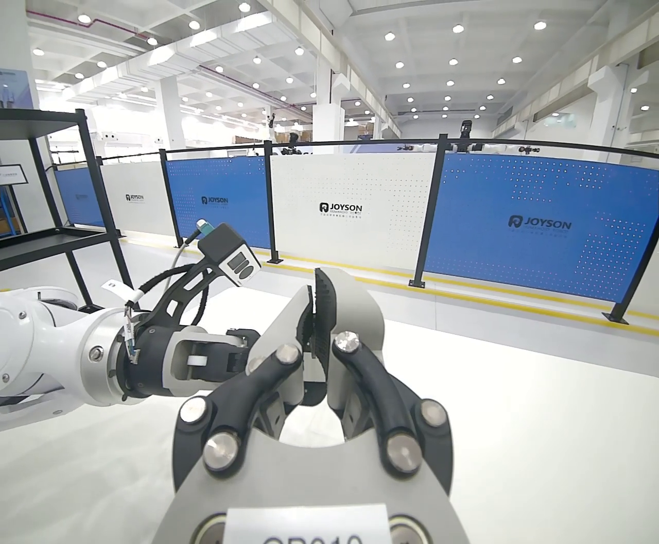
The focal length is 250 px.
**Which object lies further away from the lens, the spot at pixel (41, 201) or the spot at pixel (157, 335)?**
spot at pixel (41, 201)

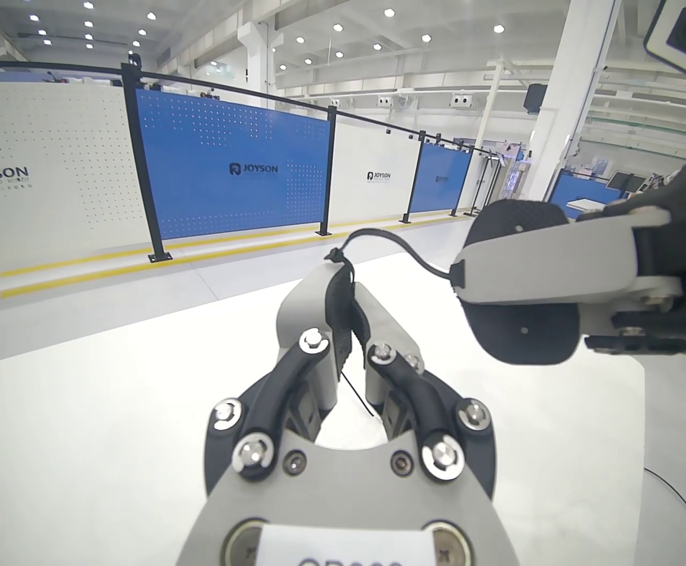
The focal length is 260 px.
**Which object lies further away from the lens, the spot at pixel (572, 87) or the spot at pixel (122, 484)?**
spot at pixel (572, 87)

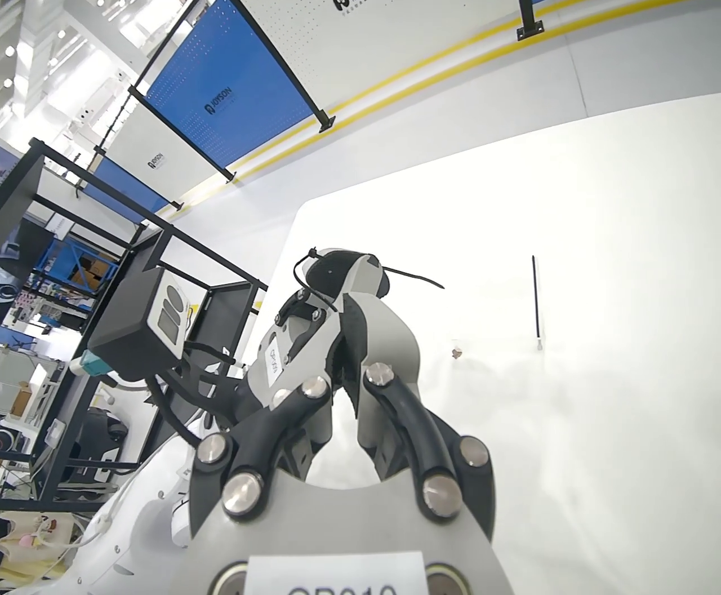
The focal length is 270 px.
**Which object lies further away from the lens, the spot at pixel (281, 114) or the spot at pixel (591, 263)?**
spot at pixel (281, 114)

